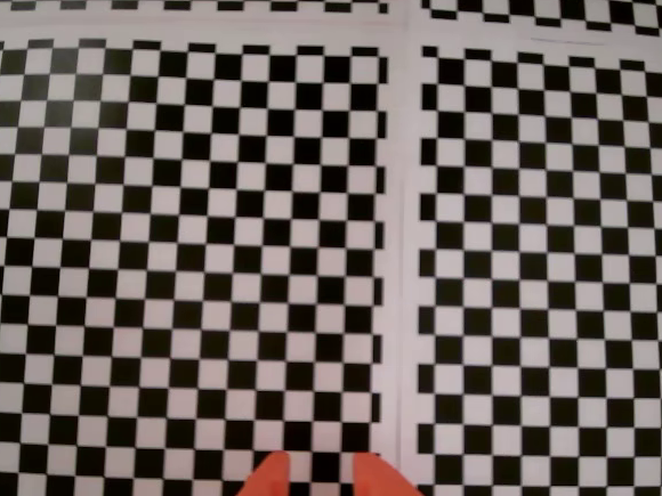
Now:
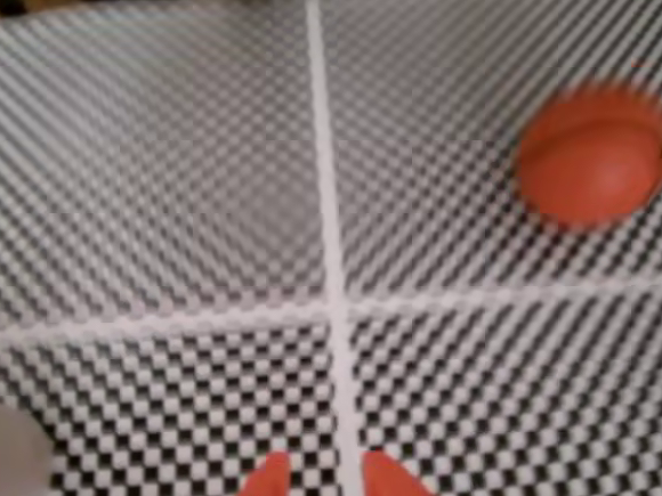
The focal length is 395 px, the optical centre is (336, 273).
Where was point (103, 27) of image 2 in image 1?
out of view
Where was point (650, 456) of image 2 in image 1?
out of view
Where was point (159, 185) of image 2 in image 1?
out of view
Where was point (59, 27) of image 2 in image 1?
out of view
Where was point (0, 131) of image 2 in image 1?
out of view
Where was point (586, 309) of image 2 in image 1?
out of view
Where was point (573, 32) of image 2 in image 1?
out of view
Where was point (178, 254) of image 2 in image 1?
out of view
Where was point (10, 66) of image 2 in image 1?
out of view
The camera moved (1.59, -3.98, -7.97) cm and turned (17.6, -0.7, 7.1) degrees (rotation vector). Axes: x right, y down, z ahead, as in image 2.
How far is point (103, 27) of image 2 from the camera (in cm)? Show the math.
Match in image 1: out of view, so can't triangulate
Depth by eye ≈ 24.7 cm
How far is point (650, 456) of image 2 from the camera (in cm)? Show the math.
Match in image 1: out of view, so can't triangulate
Depth by eye ≈ 16.9 cm
